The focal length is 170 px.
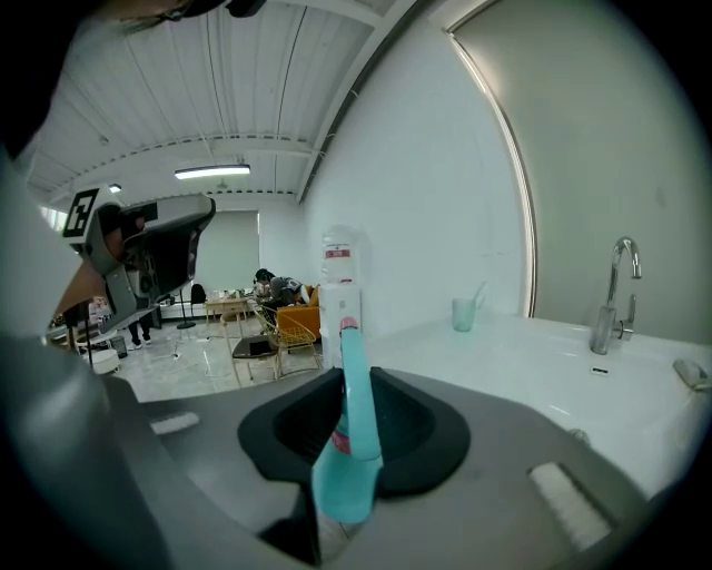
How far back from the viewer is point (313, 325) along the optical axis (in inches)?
77.43

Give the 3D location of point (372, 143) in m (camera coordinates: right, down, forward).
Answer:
(0.125, -1.086, 1.061)

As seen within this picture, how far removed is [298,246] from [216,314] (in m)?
2.655

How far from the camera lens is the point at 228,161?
2086 mm

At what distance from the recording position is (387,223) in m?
1.010

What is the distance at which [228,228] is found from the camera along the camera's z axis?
11.416 ft

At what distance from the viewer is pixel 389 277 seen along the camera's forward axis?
1032mm

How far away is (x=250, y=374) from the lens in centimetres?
136.7

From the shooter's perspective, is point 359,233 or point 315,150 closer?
point 359,233

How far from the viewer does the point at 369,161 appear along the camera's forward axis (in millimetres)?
1120

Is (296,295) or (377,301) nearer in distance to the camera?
(377,301)

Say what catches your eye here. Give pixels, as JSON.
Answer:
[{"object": "teal long-necked bottle", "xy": [347, 446]}]

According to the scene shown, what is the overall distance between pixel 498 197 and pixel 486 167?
0.418 ft

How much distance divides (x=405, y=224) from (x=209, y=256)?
182.26 inches

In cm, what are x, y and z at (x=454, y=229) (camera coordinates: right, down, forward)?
(39.9, -22.1, 60.4)

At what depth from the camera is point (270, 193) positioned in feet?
12.010

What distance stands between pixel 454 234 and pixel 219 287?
4765 mm

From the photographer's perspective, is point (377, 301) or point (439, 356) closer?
point (439, 356)
